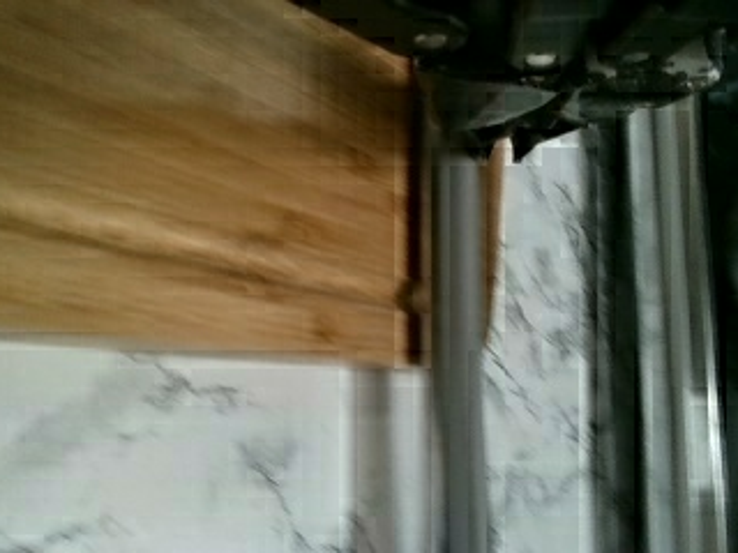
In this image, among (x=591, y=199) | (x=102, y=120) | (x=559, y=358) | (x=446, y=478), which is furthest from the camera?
(x=591, y=199)

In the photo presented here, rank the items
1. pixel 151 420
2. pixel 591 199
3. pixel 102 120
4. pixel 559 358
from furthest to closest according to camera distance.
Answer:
pixel 591 199, pixel 559 358, pixel 151 420, pixel 102 120

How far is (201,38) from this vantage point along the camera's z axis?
14.2 cm

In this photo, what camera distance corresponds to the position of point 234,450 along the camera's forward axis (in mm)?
162

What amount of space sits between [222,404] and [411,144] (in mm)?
88

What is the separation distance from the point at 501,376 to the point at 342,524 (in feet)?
0.33

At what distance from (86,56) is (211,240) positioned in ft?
0.13

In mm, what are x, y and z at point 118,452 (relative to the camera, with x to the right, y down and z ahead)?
(-49, 34, 140)

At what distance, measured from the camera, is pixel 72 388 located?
0.13m

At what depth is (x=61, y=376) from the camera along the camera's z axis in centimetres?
13.2

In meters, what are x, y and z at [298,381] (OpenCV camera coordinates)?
(-0.018, 0.027, 0.181)

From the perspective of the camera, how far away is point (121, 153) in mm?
125

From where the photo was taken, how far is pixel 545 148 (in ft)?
1.06

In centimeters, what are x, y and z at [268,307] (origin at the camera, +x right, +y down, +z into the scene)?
(-2.1, 0.7, 14.9)

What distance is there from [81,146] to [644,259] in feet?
0.93

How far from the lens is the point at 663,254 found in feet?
1.09

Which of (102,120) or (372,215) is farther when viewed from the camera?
(372,215)

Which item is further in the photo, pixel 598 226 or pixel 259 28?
pixel 598 226

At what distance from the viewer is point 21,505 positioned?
4.90 inches

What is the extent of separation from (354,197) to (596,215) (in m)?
0.23

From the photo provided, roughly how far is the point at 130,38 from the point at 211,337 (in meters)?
0.06

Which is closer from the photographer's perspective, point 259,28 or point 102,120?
point 102,120

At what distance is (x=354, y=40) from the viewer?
182mm
